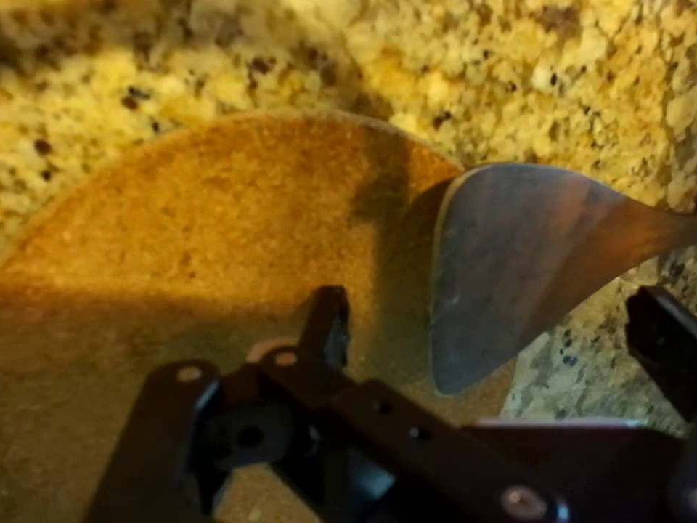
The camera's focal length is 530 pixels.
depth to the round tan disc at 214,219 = 13.7 centimeters
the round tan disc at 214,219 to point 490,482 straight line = 9.4 centimeters
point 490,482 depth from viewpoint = 7.2 centimeters
